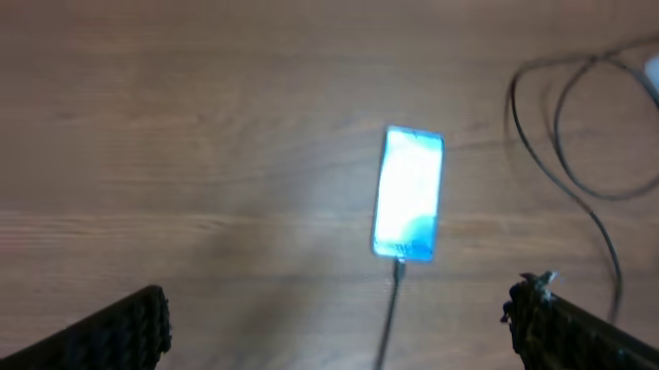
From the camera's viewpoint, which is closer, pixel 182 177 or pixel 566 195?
pixel 182 177

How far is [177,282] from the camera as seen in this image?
1.262 feet

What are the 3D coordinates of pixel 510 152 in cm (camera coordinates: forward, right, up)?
(44.5, 24.0, 4.4)

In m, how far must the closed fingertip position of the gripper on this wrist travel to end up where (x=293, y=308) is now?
0.321

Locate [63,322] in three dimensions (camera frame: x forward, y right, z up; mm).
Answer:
(369, -297, -153)

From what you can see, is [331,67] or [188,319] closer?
[188,319]

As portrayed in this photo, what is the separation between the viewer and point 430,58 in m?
0.454

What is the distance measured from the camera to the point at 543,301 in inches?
3.05

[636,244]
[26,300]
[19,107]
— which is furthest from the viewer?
[636,244]

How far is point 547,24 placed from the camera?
47.8 centimetres

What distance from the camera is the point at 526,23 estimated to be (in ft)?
1.559

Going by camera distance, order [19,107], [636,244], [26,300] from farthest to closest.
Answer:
[636,244] > [19,107] > [26,300]

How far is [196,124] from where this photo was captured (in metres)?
0.412

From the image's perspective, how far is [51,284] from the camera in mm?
373

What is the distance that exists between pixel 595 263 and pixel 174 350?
534 mm

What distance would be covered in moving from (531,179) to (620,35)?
267 mm

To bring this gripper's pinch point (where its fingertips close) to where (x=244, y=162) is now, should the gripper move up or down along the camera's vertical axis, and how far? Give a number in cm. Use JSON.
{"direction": "up", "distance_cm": 6.1}

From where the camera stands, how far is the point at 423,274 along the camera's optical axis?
0.412 metres

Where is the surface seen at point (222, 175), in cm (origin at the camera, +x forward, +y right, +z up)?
(40.6, -13.0, 1.2)

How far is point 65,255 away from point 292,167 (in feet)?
0.912

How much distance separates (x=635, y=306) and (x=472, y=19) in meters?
0.441

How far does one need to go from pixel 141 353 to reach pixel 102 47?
46.1 cm

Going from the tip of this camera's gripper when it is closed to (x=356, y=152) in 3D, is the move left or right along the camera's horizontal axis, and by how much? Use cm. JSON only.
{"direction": "right", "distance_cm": 3.4}

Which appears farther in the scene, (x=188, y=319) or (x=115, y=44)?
(x=115, y=44)

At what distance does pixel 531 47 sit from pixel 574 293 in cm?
33.9

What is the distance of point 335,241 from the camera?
40.7 centimetres

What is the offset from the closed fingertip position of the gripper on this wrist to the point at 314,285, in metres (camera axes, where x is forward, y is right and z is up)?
(0.303, -0.018, -0.085)
